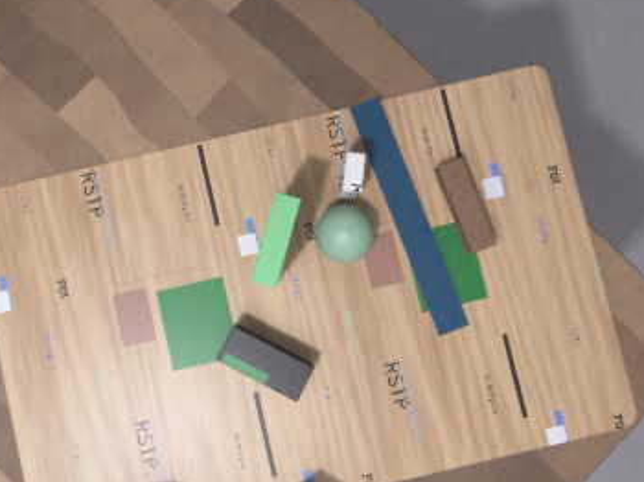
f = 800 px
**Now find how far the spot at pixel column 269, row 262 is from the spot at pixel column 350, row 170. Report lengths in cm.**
10.1

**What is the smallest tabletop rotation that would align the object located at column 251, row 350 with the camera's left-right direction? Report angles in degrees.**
27

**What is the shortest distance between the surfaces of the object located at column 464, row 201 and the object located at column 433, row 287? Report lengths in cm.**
1.9

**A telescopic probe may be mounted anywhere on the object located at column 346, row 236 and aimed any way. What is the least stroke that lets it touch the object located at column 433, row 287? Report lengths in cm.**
2.3

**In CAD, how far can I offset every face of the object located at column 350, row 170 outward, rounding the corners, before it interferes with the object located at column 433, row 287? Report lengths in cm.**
0.9

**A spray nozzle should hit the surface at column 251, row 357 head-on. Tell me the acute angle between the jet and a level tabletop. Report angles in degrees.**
90

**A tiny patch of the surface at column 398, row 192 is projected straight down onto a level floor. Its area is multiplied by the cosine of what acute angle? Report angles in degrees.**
0

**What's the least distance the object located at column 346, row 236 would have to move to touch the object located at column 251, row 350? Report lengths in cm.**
7.3

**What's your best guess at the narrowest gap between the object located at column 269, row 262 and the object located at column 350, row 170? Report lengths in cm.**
3.3

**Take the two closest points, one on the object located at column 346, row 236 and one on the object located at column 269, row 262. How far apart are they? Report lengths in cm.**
1.7

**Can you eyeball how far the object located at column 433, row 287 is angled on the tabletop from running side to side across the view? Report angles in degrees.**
69

